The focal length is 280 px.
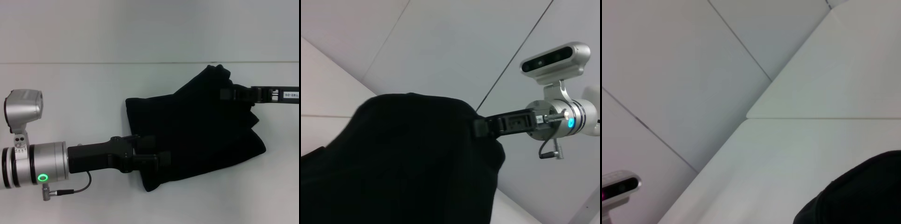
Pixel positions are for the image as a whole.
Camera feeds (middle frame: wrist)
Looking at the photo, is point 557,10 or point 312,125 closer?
point 312,125

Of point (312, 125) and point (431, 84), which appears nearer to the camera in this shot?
point (312, 125)

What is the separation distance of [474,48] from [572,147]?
0.41 metres

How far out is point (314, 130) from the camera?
483 mm

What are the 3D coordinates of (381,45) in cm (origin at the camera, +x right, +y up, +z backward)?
(-22.3, 23.0, -96.2)

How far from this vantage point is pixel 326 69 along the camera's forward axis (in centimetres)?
85.7

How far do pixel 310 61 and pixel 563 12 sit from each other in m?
0.73

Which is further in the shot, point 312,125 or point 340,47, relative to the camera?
point 340,47

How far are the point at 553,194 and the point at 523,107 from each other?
264 mm

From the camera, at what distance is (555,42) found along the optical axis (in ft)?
2.66

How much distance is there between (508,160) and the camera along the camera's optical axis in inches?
33.51

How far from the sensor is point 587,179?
798 mm

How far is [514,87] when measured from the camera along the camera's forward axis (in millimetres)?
845

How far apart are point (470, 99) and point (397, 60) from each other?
0.28m

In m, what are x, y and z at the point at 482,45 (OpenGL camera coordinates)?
(0.107, 0.210, -0.869)

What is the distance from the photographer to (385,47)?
95.9 centimetres

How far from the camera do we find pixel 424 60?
0.92m

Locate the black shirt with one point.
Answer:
[403,163]
